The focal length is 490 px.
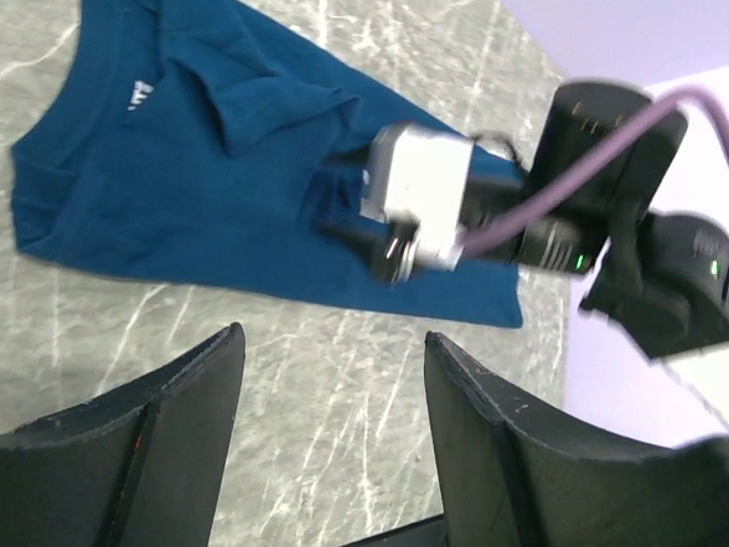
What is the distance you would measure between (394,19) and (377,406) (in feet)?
1.378

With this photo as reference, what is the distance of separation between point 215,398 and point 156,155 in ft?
0.870

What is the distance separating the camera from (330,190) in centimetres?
44.6

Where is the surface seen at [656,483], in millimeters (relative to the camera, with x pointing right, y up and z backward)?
(25, -18, -42)

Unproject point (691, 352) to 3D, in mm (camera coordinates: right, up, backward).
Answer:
(188, -46, -280)

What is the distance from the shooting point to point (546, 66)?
2.699 ft

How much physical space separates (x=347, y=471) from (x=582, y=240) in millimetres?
318

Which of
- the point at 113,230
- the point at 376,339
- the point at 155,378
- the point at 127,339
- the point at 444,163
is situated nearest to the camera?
the point at 155,378

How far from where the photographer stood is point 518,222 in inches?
11.02

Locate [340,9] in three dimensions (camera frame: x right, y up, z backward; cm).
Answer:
(-2.4, 25.8, -47.6)

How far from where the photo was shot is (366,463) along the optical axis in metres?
0.495

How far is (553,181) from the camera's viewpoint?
274mm

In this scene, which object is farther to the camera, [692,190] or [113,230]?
[692,190]

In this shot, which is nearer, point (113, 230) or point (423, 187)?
point (423, 187)

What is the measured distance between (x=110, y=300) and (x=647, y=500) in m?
0.337

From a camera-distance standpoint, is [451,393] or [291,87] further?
[291,87]

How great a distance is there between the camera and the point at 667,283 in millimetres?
270

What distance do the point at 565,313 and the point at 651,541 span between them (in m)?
0.899

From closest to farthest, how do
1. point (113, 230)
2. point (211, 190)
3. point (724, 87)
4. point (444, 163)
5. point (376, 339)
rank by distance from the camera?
point (444, 163)
point (113, 230)
point (211, 190)
point (376, 339)
point (724, 87)

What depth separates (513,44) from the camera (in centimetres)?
73.8

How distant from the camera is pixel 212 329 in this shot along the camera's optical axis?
37.2cm

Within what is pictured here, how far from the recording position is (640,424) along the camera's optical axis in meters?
0.806

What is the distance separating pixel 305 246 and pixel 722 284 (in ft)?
0.971
